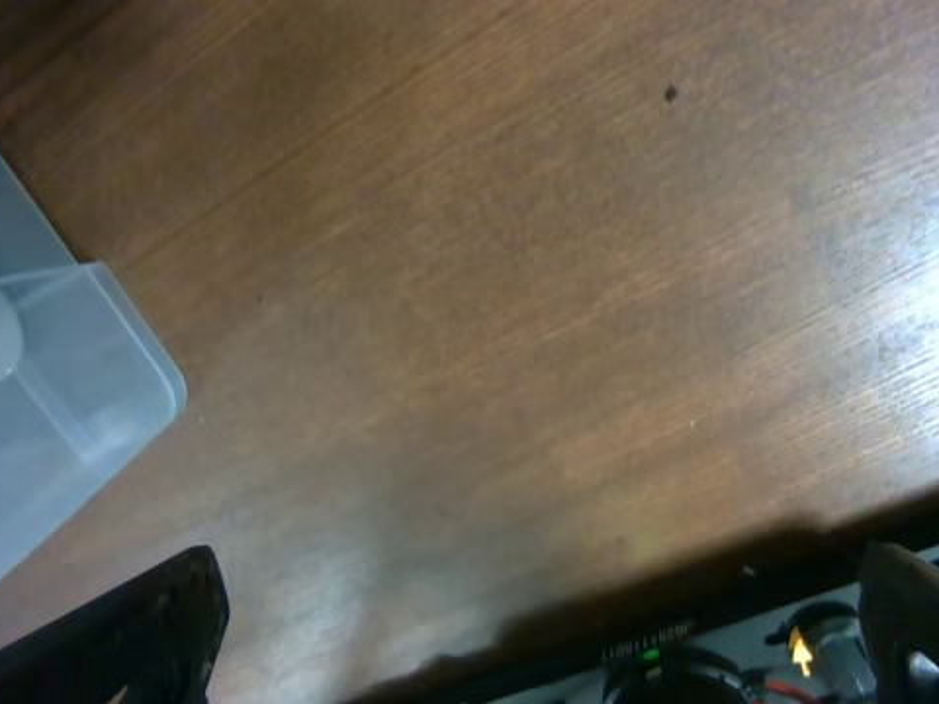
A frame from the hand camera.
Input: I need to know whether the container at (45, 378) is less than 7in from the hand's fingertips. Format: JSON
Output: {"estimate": false}
